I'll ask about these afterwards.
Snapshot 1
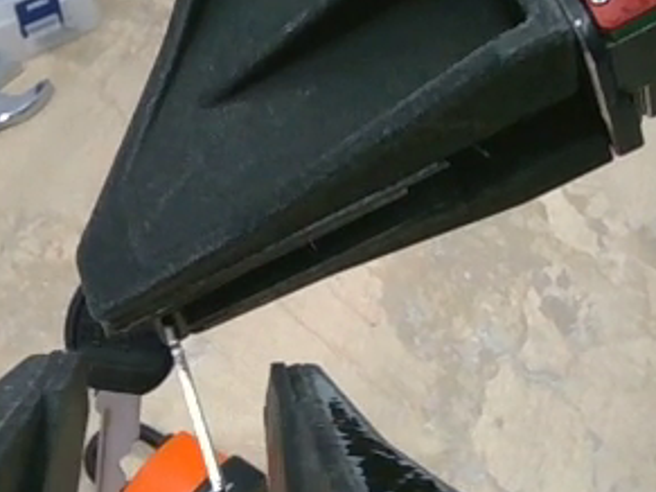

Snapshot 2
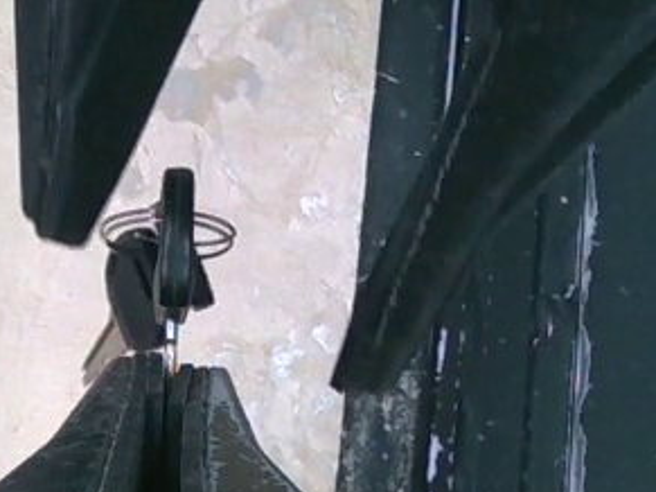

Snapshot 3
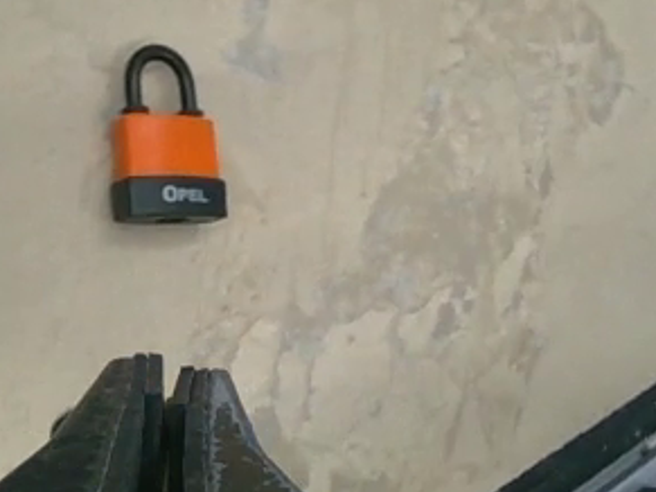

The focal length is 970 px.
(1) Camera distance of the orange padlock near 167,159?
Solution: 376 mm.
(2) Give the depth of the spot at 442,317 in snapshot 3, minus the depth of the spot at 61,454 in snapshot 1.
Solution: 373 mm.
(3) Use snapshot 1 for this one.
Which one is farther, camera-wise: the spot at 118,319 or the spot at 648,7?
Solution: The spot at 118,319.
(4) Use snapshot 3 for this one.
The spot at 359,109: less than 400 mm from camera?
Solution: No.
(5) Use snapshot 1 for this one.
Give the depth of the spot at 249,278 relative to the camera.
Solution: 164 mm.
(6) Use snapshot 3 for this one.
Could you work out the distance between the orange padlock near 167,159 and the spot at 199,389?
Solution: 261 mm.
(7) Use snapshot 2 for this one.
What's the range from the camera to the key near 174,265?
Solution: 143 mm.
